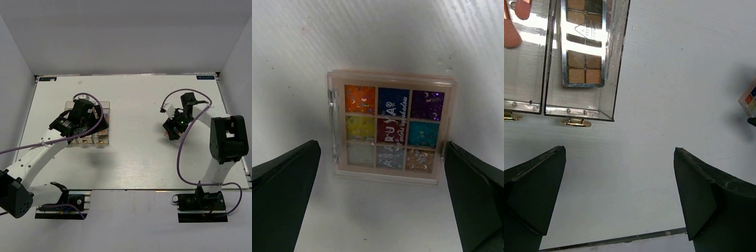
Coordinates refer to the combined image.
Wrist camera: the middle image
Prompt: how much do we shift the wrist sideways to center the fingers on the multicolour eyeshadow palette near (390,126)
Response: Roughly 6 mm to the right.

Prompt: Give me the range from the camera to the multicolour eyeshadow palette near (390,126).
Response: Estimated at 140 mm.

